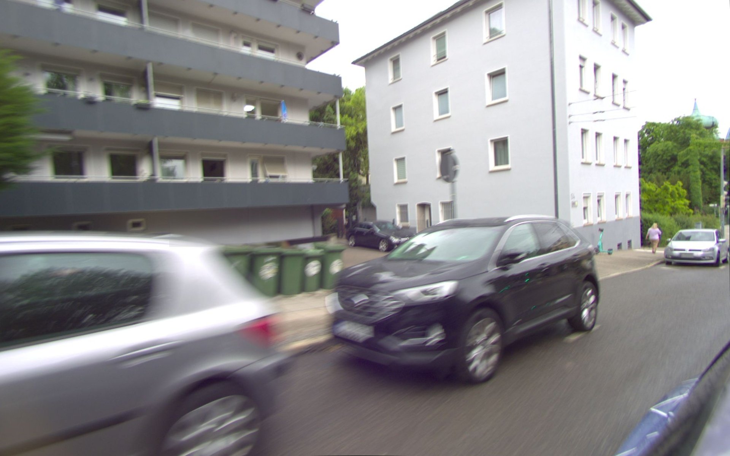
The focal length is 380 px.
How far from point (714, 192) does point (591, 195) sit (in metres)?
57.2

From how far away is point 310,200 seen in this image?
61.7ft

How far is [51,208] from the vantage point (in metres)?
12.5

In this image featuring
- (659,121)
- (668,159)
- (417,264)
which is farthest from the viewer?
(659,121)

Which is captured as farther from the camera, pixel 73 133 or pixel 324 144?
pixel 324 144

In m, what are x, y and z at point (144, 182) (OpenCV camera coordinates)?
(-8.09, -1.50, 14.16)

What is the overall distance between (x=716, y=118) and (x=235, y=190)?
291ft

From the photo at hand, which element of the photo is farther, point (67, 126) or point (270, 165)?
point (270, 165)

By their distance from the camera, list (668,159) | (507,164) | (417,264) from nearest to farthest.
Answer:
(417,264), (507,164), (668,159)

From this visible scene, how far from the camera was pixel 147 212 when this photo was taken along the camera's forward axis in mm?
15493

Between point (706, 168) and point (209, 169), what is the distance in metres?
71.0

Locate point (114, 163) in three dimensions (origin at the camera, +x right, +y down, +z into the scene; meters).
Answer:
(-11.45, -2.71, 17.58)

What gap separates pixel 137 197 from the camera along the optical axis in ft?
46.1

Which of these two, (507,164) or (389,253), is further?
(507,164)

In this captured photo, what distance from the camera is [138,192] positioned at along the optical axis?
1406 cm

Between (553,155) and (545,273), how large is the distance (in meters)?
14.8

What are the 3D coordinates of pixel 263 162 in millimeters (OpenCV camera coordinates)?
(-4817, -2950, 18770)

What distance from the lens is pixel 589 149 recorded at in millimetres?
18402

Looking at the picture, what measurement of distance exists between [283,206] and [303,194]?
1.59 metres

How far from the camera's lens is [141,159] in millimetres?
15363

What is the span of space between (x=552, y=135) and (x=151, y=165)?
1749cm

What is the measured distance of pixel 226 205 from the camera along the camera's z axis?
53.0ft

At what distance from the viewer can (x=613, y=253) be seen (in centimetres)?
1822
